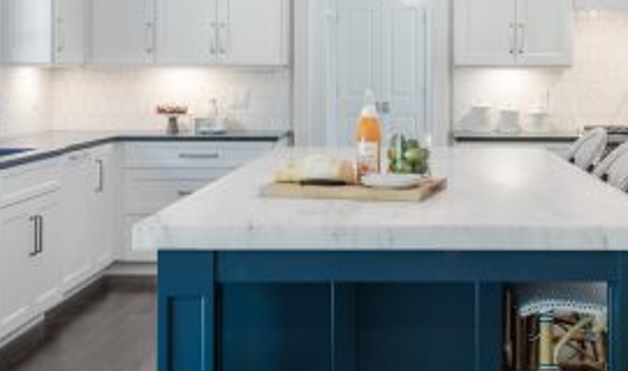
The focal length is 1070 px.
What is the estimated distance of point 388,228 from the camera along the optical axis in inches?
97.1

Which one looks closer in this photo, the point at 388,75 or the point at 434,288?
the point at 434,288

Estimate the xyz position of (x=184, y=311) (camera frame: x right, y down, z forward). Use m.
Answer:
(-0.30, 0.29, 2.54)

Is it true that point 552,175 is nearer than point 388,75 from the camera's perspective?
Yes

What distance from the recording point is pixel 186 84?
24.8 feet

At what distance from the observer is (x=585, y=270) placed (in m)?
2.49

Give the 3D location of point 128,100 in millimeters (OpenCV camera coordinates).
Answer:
(-1291, -595, 7606)

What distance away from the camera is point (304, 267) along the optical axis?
8.24 ft

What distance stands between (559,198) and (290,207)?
779 mm

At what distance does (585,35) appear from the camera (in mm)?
7370

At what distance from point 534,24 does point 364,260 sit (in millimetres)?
4922

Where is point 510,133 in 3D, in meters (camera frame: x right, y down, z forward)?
(1.31, -0.35, 6.99)

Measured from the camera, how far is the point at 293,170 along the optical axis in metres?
3.31

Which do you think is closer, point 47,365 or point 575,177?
point 575,177

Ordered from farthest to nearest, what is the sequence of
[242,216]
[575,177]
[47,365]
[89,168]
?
1. [89,168]
2. [47,365]
3. [575,177]
4. [242,216]

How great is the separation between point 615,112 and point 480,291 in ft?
16.0

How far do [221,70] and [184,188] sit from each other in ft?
3.45

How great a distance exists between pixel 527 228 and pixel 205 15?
504 cm

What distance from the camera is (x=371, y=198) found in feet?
9.67

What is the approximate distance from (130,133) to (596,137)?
3.47 metres

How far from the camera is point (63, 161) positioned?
19.6 ft

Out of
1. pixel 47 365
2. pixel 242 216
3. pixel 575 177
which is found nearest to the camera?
pixel 242 216

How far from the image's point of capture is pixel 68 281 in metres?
6.07
